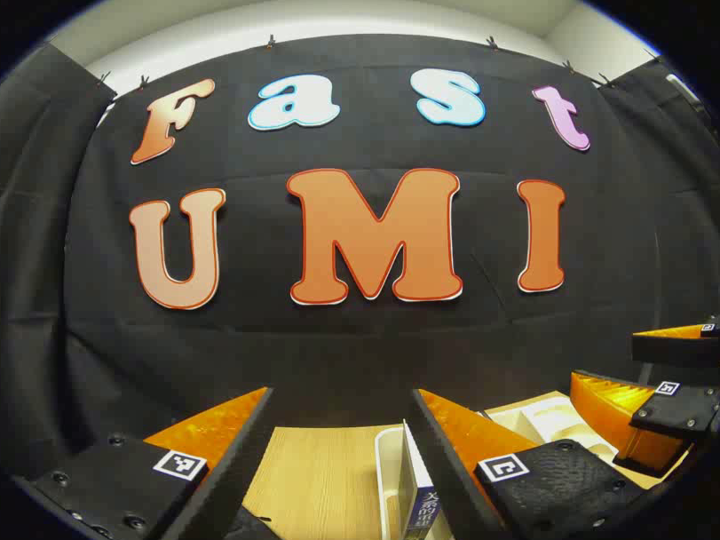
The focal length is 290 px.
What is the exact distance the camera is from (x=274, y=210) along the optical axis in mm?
598

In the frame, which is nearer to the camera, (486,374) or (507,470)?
(507,470)

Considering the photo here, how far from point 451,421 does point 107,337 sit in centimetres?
96.4

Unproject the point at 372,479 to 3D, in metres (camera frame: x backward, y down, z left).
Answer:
(-0.431, 0.482, -0.037)

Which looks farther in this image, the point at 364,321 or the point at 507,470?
the point at 364,321

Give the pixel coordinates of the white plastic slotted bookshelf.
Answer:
(386, 480)

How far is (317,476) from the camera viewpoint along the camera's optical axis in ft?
1.459

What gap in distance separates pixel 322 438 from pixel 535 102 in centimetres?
123.5

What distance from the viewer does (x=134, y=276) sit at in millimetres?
602

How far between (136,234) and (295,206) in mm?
470

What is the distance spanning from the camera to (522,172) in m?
0.598

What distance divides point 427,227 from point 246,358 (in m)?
0.549

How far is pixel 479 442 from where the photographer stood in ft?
0.279

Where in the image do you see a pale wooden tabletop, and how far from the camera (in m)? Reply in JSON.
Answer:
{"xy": [314, 497], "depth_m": 0.370}

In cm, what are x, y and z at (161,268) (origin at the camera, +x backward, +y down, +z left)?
(-60.4, -1.0, 51.1)

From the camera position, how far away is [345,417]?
653 mm

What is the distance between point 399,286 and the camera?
0.602 metres

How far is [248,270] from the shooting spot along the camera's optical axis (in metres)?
0.606
